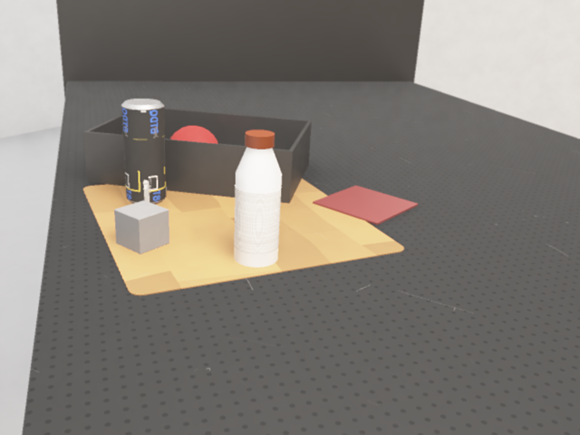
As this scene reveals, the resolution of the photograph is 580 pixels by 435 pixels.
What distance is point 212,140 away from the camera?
0.88m

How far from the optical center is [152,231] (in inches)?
26.09

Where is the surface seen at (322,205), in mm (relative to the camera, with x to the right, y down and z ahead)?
(45, -17, 828)

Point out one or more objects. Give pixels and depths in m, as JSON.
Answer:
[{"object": "bottle", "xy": [257, 202], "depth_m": 0.616}, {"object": "block", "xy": [141, 227], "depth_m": 0.648}]

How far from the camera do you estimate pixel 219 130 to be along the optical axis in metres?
1.02

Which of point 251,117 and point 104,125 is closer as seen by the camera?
point 104,125

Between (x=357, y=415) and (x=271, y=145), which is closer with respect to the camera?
(x=357, y=415)

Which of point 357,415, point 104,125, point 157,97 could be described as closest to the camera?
point 357,415

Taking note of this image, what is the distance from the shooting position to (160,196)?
2.633 ft

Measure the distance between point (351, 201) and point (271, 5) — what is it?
1.10m

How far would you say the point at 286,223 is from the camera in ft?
2.51

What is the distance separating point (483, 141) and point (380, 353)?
2.784 feet

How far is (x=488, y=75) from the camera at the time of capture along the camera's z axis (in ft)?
11.88

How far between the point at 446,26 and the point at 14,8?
9.129 feet

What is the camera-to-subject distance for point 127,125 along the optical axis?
0.76m

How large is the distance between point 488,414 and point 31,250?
236.0cm

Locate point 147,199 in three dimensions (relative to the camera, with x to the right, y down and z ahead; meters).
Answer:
(-0.189, -0.023, 0.792)

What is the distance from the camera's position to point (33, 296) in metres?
2.12
